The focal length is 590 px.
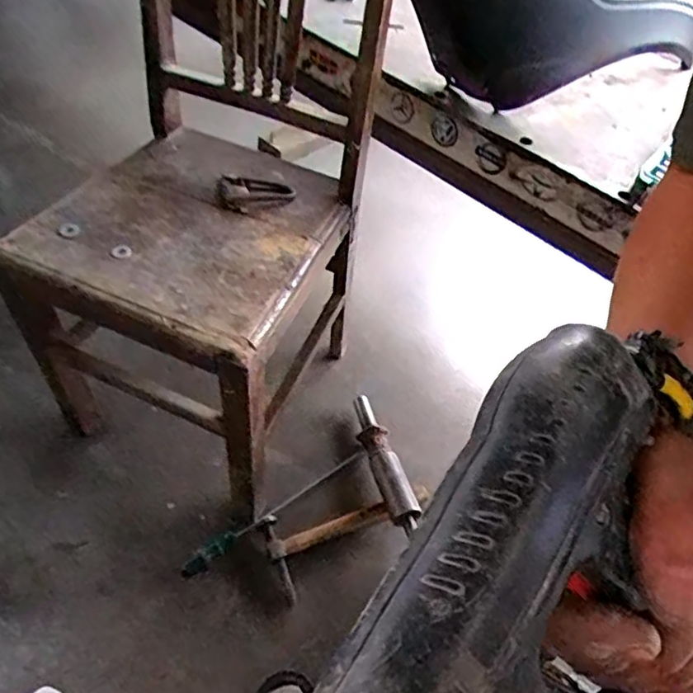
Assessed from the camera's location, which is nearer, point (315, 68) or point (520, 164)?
point (520, 164)

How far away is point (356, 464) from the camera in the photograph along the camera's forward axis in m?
1.10

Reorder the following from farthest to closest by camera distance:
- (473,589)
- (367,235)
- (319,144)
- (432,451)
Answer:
(319,144) > (367,235) > (432,451) > (473,589)

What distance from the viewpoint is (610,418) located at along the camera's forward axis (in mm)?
211

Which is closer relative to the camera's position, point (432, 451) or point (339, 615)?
point (339, 615)

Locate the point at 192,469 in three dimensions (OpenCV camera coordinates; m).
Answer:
(-0.279, 0.222, 1.060)

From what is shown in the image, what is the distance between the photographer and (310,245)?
821 millimetres

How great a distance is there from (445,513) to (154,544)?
91.6 centimetres

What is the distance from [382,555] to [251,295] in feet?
1.64

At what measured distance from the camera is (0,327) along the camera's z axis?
1.14 m

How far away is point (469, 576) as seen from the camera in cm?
17.0

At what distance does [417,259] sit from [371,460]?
1.855 ft

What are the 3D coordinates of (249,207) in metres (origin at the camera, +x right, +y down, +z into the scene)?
(-0.143, -0.205, 0.864)

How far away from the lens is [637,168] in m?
0.83

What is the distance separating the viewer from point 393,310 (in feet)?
4.46

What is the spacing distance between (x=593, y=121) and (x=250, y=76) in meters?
0.53

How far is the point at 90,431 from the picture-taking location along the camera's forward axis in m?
1.02

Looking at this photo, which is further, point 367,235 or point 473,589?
point 367,235

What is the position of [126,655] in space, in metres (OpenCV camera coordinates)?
(-0.328, 0.461, 0.874)

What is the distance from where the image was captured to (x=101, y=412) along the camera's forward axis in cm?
100.1

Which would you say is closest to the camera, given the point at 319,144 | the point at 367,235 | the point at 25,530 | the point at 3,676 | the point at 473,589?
the point at 473,589

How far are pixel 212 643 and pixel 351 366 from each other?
591mm

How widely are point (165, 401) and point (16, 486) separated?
0.38 meters
